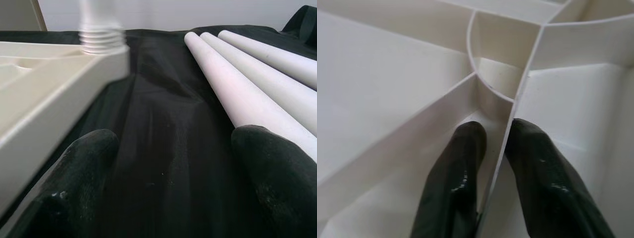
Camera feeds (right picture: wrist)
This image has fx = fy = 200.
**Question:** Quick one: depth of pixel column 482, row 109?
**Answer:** 11.4 centimetres

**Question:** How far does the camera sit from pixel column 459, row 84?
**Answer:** 10.1 centimetres

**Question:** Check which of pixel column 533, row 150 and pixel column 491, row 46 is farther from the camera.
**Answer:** pixel column 491, row 46

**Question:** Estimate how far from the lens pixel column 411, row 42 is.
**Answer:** 13.7 centimetres

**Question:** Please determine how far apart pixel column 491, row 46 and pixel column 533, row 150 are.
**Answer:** 7.3 centimetres

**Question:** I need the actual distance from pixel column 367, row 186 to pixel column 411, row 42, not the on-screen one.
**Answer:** 9.4 centimetres

